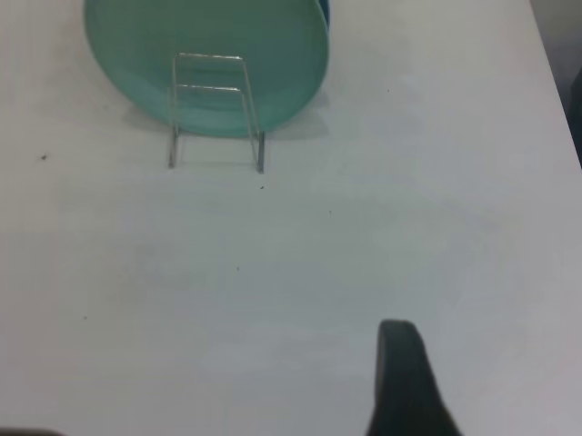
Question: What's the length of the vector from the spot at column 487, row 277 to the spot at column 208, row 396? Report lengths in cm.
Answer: 25.2 cm

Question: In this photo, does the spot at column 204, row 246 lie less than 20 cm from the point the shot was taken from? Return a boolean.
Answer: false

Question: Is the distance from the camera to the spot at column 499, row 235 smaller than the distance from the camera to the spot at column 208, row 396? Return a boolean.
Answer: false

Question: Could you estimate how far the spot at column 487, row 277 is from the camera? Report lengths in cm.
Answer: 47.5 cm

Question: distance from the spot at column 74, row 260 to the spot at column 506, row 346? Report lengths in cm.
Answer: 36.3 cm

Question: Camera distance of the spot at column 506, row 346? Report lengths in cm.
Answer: 44.3 cm

